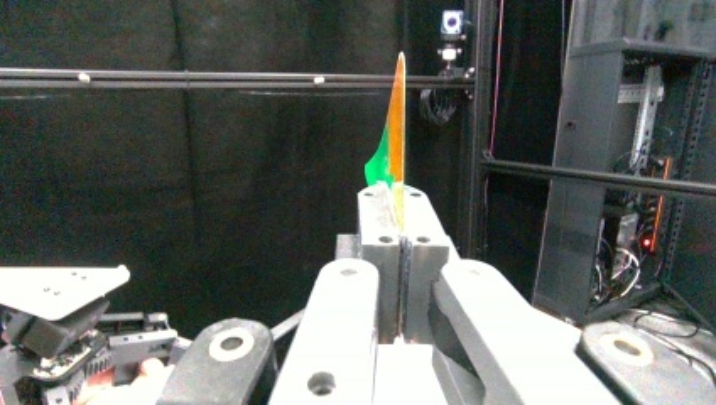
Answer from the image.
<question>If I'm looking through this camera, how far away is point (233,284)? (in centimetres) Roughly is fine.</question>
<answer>120</answer>
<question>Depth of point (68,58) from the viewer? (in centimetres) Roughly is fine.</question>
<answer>87</answer>
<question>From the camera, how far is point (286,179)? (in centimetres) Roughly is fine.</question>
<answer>122</answer>
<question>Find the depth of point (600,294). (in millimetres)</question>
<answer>1579</answer>
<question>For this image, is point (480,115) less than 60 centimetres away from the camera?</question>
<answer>nope</answer>
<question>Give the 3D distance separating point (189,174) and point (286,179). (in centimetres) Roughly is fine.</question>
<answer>29</answer>
